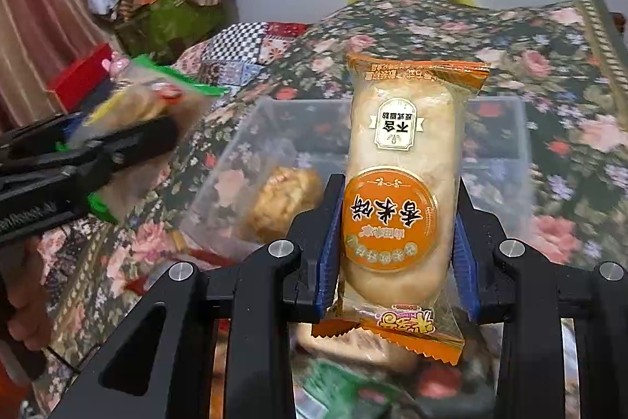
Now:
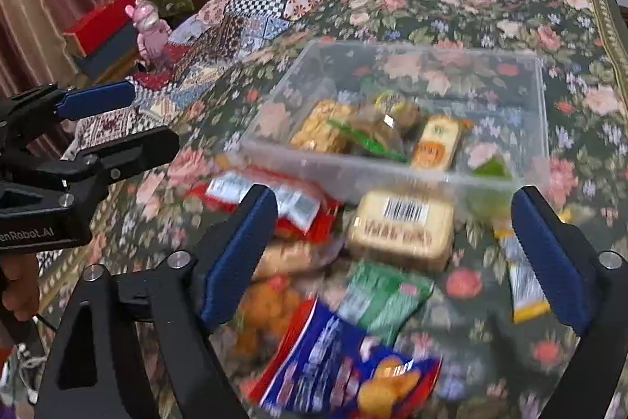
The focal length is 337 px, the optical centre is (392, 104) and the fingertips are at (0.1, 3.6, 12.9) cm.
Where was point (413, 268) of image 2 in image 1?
[377, 369]
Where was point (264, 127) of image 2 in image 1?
[223, 197]
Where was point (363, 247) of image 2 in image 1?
[314, 349]
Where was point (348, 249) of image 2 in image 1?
[303, 347]
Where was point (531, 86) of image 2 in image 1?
[515, 129]
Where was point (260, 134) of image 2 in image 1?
[219, 206]
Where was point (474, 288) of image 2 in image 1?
[452, 389]
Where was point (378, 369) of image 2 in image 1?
out of view
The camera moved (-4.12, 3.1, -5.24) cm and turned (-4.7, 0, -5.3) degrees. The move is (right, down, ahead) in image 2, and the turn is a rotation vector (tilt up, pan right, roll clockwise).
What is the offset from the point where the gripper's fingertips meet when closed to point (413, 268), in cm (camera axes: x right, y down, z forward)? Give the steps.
In image 1: (377, 369)
Lens distortion: too large to triangulate
Depth by eye ≈ 23.2 cm
Right of the camera ≈ 1.6 cm
Down from the camera ≈ 12.3 cm
From the fingertips = (right, down, depth) - fingertips = (1.6, 12.3, 23.2) - (0.1, 3.6, 12.9) = (1.5, 8.7, 10.3) cm
If I closed now, would that point be between the fingertips? no
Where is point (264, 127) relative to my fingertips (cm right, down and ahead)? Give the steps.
In image 1: (223, 197)
Lens distortion: too large to triangulate
Depth by eye ≈ 30.3 cm
Right of the camera ≈ -12.1 cm
Down from the camera ≈ 2.1 cm
From the fingertips = (right, down, depth) - fingertips = (-12.1, 2.1, 30.3) - (0.1, 3.6, 12.9) = (-12.2, -1.5, 17.4) cm
If I closed now, would that point be between the fingertips? no
